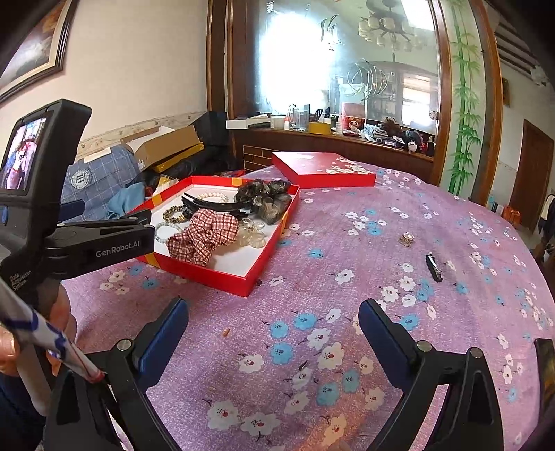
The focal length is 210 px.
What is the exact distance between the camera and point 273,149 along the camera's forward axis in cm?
109.0

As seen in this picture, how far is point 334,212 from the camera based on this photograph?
1.255 ft

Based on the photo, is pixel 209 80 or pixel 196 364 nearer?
pixel 196 364

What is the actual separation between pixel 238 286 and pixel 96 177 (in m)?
1.241

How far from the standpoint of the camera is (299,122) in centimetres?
92.6

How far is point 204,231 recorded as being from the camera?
0.865 ft

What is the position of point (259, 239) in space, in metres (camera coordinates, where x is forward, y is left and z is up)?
(0.295, 0.019, 0.000)

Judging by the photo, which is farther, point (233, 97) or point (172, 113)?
point (172, 113)

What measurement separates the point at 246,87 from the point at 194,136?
1.773 ft

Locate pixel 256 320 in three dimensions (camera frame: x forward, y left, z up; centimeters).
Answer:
(19.3, 1.7, -7.6)

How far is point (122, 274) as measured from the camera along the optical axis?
233mm

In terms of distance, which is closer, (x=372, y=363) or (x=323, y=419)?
(x=323, y=419)

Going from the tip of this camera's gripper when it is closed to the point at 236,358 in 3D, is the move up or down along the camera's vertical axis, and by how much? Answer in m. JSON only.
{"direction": "down", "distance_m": 0.064}

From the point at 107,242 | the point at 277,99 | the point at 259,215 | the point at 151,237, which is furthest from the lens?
the point at 277,99

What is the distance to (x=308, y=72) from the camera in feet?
3.109

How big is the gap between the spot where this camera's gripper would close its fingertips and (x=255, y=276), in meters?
0.104

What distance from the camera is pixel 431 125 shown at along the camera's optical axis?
659 millimetres

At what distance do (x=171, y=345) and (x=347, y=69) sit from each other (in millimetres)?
1251

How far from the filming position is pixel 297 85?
102.6 centimetres

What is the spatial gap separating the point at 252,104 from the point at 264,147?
1.490 ft

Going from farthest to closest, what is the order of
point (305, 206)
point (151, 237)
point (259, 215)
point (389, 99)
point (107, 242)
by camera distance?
point (389, 99) → point (305, 206) → point (259, 215) → point (151, 237) → point (107, 242)

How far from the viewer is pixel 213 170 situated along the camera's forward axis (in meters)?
1.189

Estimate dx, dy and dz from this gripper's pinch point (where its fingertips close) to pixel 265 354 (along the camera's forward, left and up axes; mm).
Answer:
(33, 8, -61)

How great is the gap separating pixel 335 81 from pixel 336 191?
0.851 metres

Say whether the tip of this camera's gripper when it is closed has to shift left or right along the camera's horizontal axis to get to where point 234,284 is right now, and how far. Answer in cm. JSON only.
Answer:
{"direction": "left", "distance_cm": 4.1}

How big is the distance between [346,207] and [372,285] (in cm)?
21.5

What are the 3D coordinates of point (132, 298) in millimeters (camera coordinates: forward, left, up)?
(203, 166, -69)
